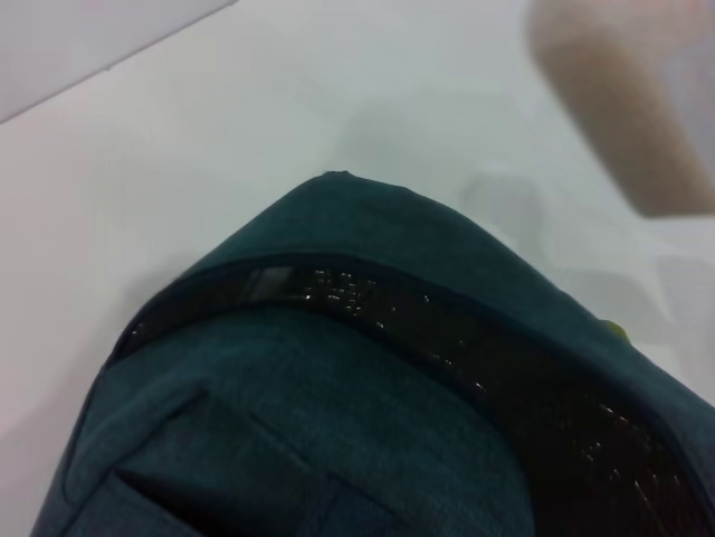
Q: From the point at (x=492, y=102), how far is the point at (x=171, y=235)? (in cm)
A: Somewhere around 31.5 cm.
Q: Which is farther away in this picture, the point at (x=94, y=275) or the point at (x=305, y=86)?
A: My answer is the point at (x=305, y=86).
Q: Which of these two is further from the camera: the point at (x=80, y=28), the point at (x=513, y=47)?
A: The point at (x=513, y=47) lies farther out.
Q: Between the point at (x=218, y=205) and the point at (x=492, y=102), which is further from where the shot was taken?
A: It's the point at (x=492, y=102).
